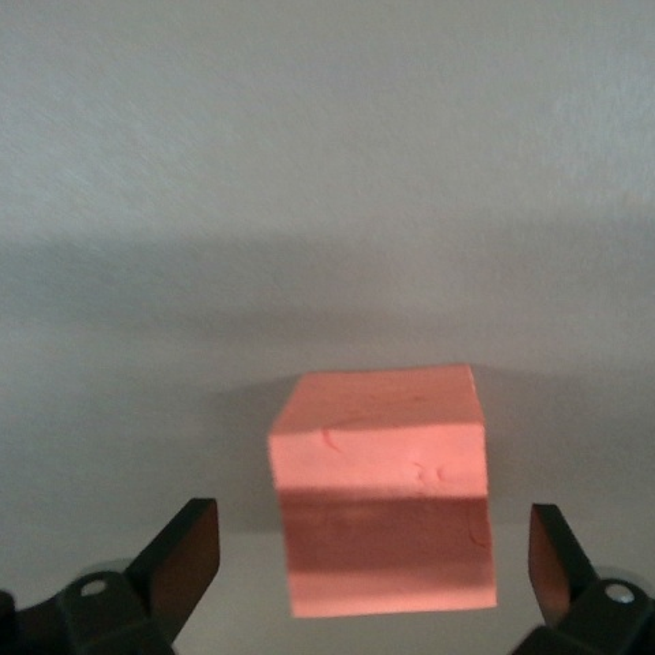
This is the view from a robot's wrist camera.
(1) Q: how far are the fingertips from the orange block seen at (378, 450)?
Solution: 3.7 cm.
